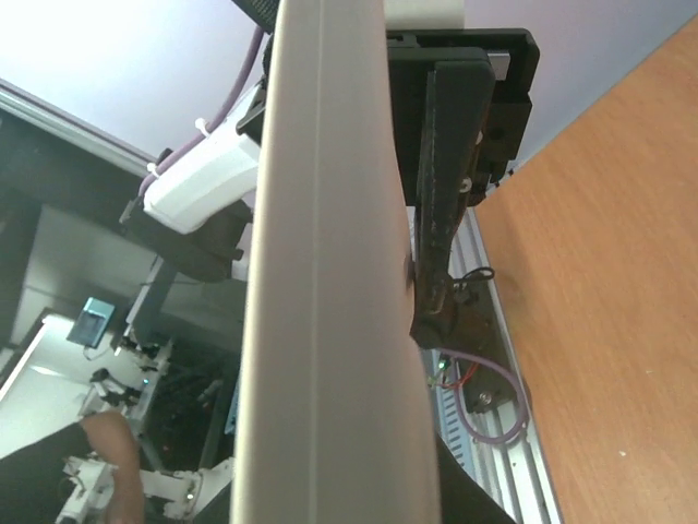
Seen from the camera, the surface at [172, 406] lies at a depth of 324.2 cm.
The distance between the lens and the surface at [420, 68] is 14.6 cm.
The surface at [604, 139] and the surface at [345, 153] differ in depth, and the closer of them is the surface at [345, 153].
The depth of the surface at [492, 156] is 19.2 cm.
